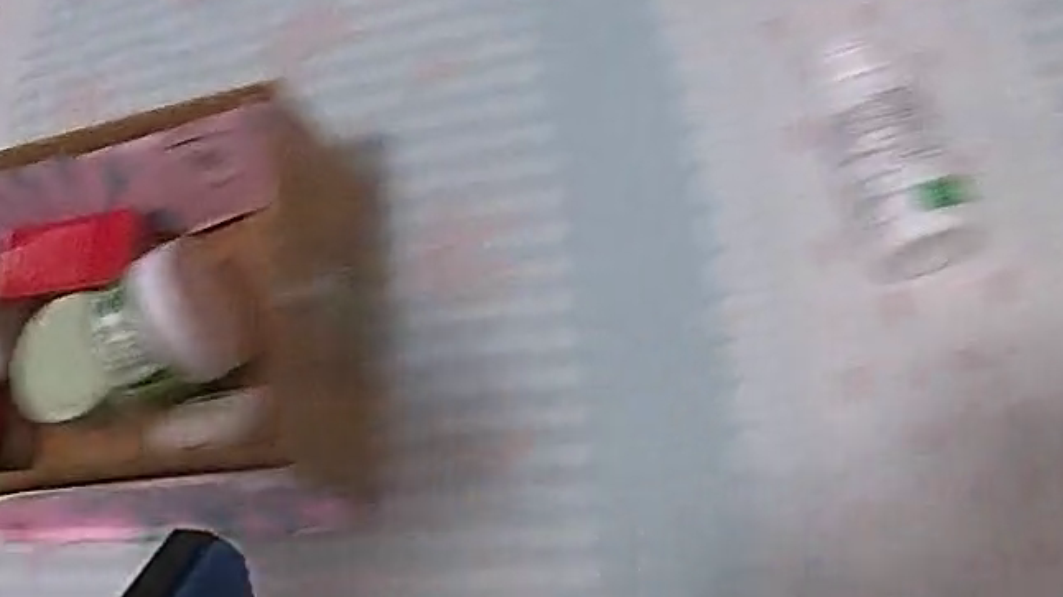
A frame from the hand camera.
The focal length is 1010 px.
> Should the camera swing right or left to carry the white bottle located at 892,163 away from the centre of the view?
left
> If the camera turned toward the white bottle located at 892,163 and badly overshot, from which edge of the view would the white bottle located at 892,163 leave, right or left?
left
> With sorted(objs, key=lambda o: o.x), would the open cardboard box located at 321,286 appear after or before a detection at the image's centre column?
before
